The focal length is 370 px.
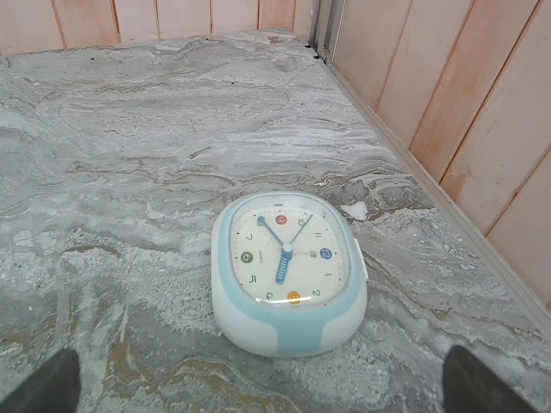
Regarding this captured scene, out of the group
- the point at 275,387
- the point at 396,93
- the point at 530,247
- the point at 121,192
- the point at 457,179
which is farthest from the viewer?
the point at 396,93

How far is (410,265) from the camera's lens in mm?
283

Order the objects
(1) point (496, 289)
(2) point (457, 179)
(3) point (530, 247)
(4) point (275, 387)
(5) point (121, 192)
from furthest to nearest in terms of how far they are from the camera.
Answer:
(2) point (457, 179) > (3) point (530, 247) > (5) point (121, 192) > (1) point (496, 289) > (4) point (275, 387)

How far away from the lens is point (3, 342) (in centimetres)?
22.4

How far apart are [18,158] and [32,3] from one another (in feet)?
0.66

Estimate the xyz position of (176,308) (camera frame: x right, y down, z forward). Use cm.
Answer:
(-6.4, 6.0, 24.8)

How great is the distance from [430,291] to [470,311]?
0.087 ft

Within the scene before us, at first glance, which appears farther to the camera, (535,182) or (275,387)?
(535,182)

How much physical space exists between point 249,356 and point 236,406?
26mm

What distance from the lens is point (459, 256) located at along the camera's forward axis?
0.958 ft

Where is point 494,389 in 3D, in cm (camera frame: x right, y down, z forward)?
(4.4, 3.4, 8.2)

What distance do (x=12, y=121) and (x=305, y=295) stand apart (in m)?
0.32

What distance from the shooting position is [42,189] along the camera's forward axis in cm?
29.4

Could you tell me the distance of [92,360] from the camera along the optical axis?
22.4cm

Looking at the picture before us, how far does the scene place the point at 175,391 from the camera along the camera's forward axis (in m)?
0.22

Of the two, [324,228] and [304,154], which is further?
[304,154]

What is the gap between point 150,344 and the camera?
233mm

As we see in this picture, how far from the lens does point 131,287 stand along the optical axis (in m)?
0.25

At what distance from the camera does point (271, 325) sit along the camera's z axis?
0.697 ft

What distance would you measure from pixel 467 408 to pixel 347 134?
0.30 metres

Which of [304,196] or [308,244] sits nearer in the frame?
[308,244]

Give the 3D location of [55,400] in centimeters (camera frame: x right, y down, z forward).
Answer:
(-4.9, 4.0, 8.7)

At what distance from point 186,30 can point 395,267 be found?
0.38m
